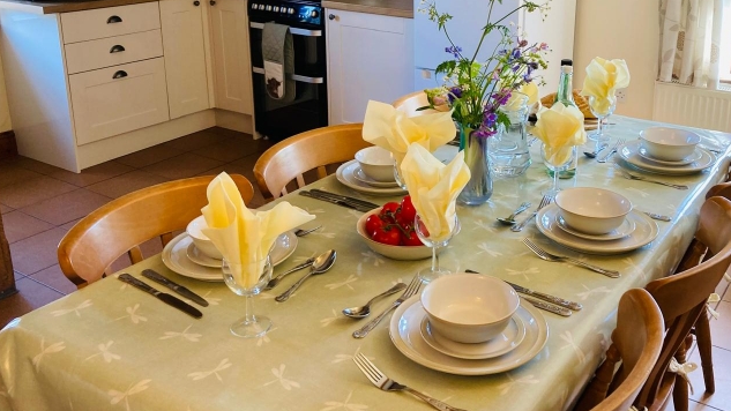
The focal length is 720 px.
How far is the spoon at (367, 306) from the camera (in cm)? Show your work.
Edge pixels: (344, 316), (406, 285)
Actual span parallel to the image plane ≈ 12.2 cm
Span in pixels = √((406 − 344)² + (316 − 285)²) = 69 px
Depth = focal length × actual span / span in pixels = 720 × 12.2 / 69 = 127.3 cm
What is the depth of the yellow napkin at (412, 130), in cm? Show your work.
Edge pixels: (363, 125), (454, 136)
Actual span parallel to the image plane ≈ 18.8 cm
Span in pixels = √((454 − 363)² + (136 − 125)²) = 92 px
Depth = focal length × actual span / span in pixels = 720 × 18.8 / 92 = 147.1 cm
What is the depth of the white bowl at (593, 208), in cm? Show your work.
Edge pixels: (554, 199), (630, 211)
Actual span parallel to the image plane ≈ 17.4 cm
Span in pixels = √((630 − 554)² + (211 − 199)²) = 77 px
Depth = focal length × actual span / span in pixels = 720 × 17.4 / 77 = 162.7 cm
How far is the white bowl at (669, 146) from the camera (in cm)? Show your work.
Edge pixels: (639, 135), (699, 142)
Actual span parallel to the image plane ≈ 17.1 cm
Span in pixels = √((699 − 639)² + (142 − 135)²) = 60 px
Depth = focal length × actual span / span in pixels = 720 × 17.1 / 60 = 205.2 cm
